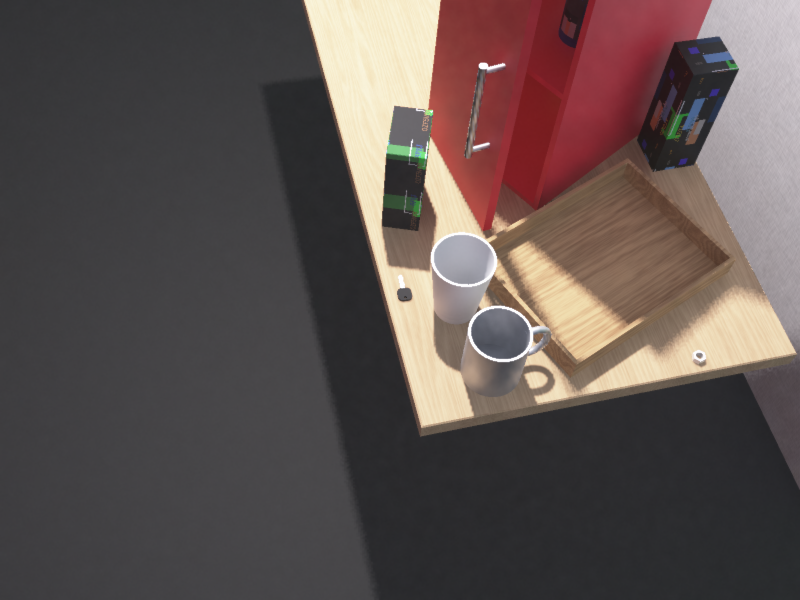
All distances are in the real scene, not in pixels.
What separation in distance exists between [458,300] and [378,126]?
398mm

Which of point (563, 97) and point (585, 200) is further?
point (585, 200)

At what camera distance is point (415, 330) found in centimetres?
134.1

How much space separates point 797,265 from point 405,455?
87.9 cm

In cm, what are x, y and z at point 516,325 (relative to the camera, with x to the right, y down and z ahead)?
(15.3, 3.4, 127.0)

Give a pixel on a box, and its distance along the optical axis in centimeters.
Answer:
[406,167], 131.8 centimeters

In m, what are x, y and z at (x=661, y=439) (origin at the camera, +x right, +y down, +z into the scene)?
(0.565, 0.301, 2.084)

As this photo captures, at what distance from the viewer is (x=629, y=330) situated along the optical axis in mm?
1321

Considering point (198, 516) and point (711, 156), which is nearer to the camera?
point (198, 516)

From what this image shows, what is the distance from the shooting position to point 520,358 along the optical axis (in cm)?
121.8

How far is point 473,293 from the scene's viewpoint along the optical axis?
1269mm

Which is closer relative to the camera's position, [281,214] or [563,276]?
[563,276]

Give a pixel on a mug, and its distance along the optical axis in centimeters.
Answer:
[502,343], 132.2 centimeters

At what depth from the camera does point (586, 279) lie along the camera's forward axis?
4.594ft

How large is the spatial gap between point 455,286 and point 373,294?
100.5 centimetres

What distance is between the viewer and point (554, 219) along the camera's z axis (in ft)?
4.781

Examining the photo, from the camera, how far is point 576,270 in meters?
1.408

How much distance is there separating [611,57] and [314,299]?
3.648ft

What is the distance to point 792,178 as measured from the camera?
1877 mm
